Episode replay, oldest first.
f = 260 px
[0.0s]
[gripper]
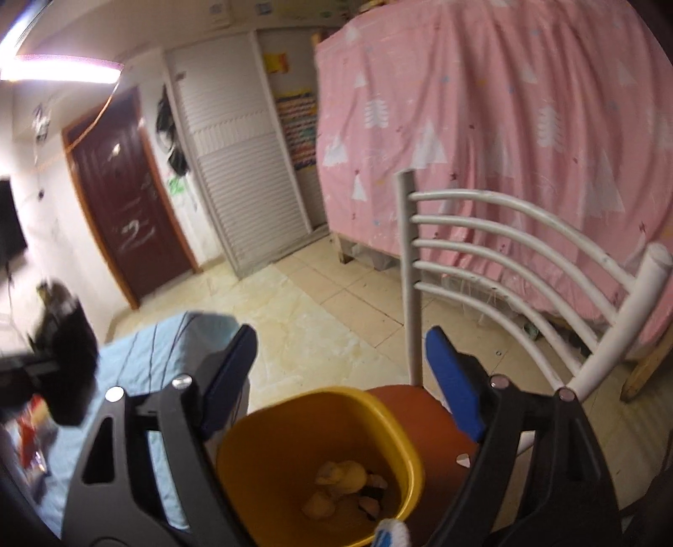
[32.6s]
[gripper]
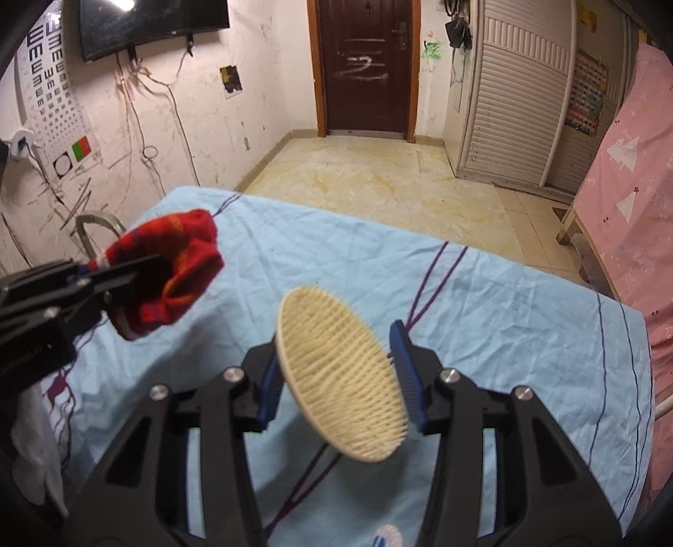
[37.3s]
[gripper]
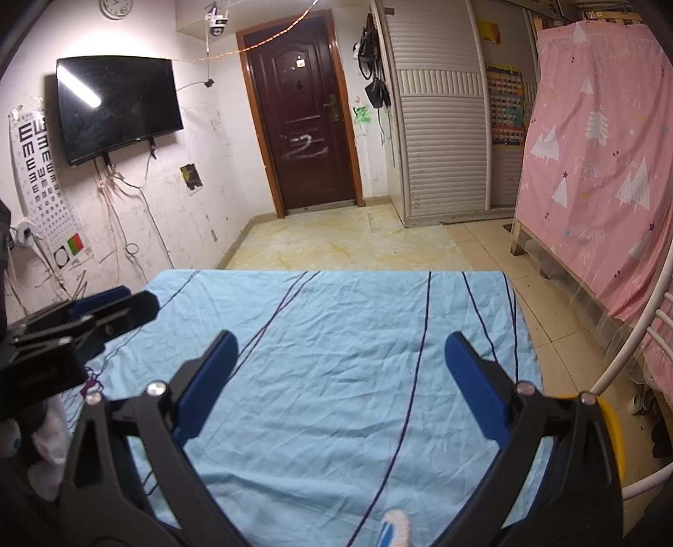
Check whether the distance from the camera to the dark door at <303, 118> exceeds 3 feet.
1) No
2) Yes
2
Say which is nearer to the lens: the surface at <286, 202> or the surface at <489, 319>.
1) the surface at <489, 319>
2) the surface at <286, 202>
1
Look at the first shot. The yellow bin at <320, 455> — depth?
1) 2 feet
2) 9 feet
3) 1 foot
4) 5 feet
3
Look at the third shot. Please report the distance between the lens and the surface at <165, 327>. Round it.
1 foot.
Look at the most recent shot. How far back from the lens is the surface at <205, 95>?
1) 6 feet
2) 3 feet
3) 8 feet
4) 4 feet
1
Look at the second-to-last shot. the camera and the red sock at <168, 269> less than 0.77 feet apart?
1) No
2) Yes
2
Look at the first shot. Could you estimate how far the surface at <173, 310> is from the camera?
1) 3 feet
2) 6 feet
2
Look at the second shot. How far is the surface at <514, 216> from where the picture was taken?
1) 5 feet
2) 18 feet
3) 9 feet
1
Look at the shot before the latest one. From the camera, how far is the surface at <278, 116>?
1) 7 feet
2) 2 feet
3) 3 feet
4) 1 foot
1
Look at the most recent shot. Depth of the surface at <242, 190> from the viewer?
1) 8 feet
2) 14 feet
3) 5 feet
1
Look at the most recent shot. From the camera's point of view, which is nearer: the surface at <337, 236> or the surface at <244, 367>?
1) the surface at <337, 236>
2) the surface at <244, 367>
2
